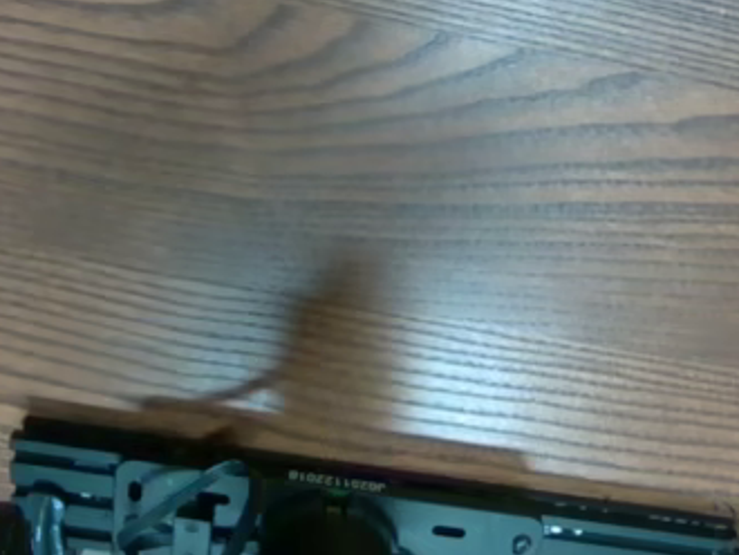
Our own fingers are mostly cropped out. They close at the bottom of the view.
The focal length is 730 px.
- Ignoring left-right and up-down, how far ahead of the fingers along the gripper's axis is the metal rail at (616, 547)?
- 19.7 cm.
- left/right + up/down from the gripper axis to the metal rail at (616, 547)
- 11.1 cm right, 20.0 cm down.
